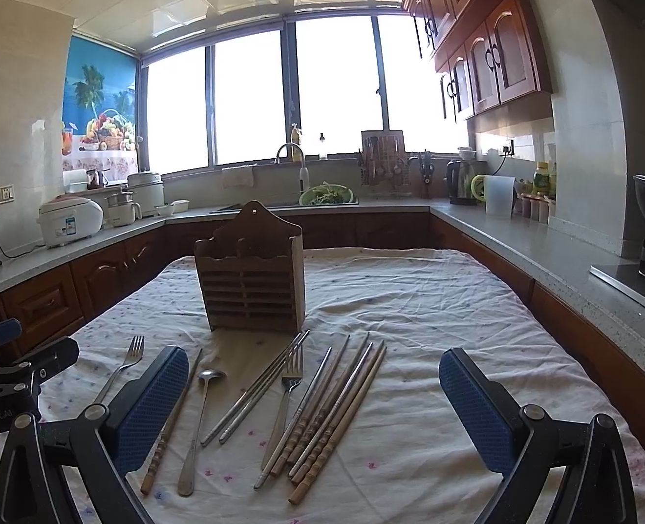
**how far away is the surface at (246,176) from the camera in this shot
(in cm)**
193.9

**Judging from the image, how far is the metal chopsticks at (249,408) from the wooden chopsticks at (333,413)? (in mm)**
84

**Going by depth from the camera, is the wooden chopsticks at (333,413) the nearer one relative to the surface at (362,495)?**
No.

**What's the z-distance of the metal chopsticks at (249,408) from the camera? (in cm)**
27.2

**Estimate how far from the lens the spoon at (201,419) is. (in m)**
0.252

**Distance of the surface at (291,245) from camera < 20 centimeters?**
No.

